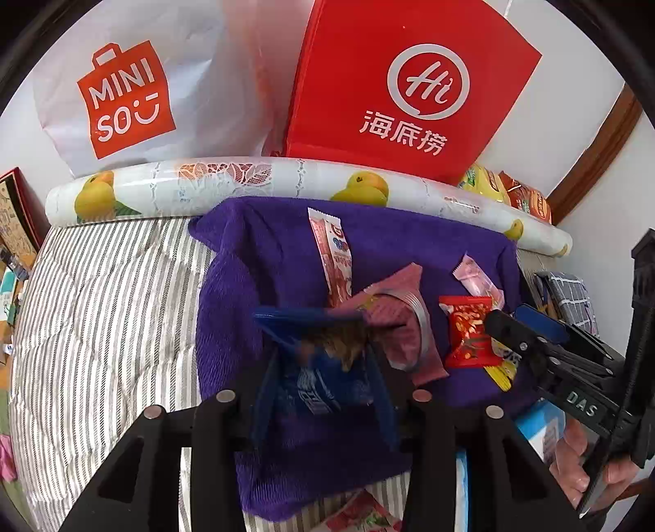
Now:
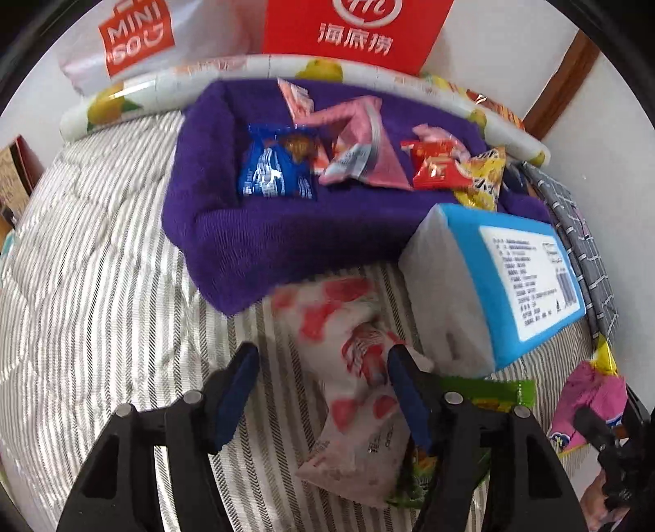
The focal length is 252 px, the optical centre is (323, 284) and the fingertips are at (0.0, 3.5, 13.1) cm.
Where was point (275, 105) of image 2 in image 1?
[303, 238]
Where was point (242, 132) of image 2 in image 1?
[269, 287]
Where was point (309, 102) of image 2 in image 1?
[348, 262]
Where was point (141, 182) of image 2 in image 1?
[153, 355]
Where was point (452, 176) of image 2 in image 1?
[486, 355]
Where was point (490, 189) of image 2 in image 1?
[515, 359]
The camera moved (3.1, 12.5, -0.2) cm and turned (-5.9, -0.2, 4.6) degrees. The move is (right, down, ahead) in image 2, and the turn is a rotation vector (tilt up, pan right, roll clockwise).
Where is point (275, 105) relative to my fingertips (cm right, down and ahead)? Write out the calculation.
Match in image 1: (303, 238)
Lens distortion: too large to triangulate
Estimated depth ≈ 19.6 cm
Right of the camera ≈ -4.6 cm
Down from the camera ≈ -17.3 cm
Offset = (right, down, depth) − fingertips = (-4.6, -17.3, 19.6) − (0.0, 3.5, 13.1) = (-4.6, -20.8, 6.5) cm
If I closed now, would that point be between the fingertips? no
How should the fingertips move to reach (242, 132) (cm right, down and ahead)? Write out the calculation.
Match in image 1: (269, 287)
Lens distortion: too large to triangulate
Estimated depth ≈ 17.6 cm
Right of the camera ≈ -6.7 cm
Down from the camera ≈ -12.7 cm
Offset = (right, down, depth) − fingertips = (-6.7, -12.7, 17.6) − (0.0, 3.5, 13.1) = (-6.7, -16.2, 4.5) cm
If I closed now, would that point be between the fingertips? no
